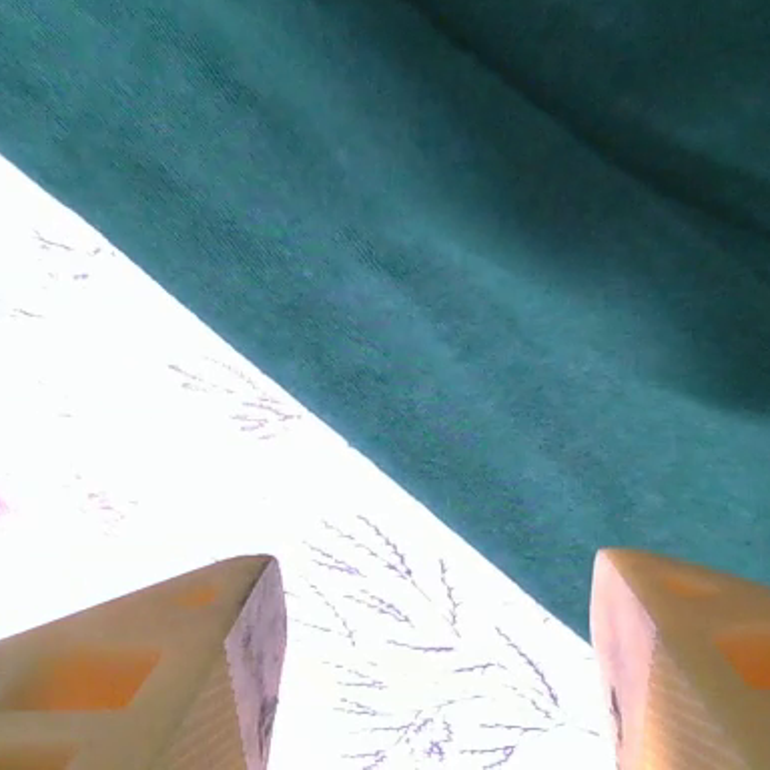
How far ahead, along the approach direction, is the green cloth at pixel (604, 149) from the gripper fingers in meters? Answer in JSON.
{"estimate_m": 0.039}
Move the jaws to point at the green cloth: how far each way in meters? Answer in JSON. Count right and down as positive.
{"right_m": 0.024, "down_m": -0.043}
